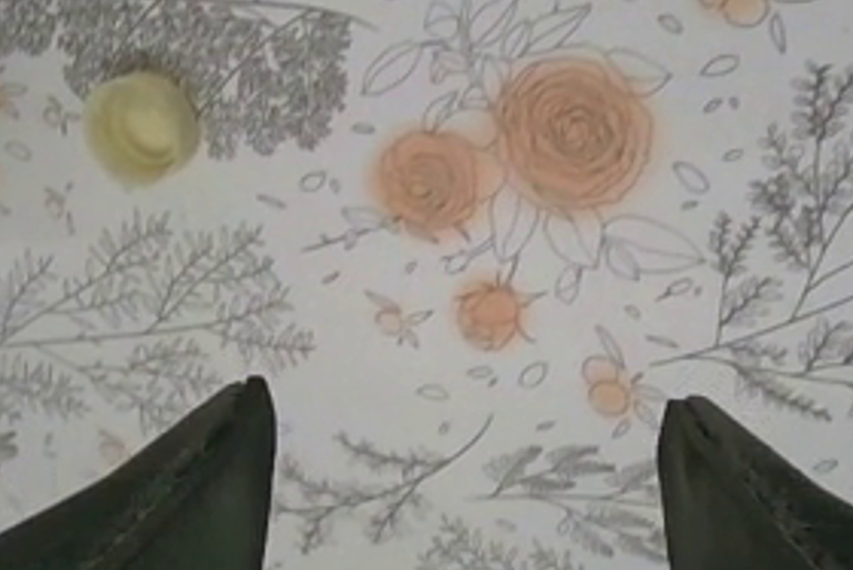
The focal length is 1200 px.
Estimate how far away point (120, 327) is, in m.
0.366
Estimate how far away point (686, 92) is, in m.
0.279
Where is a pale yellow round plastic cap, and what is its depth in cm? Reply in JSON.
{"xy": [144, 126], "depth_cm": 33.0}
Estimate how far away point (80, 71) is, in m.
0.336
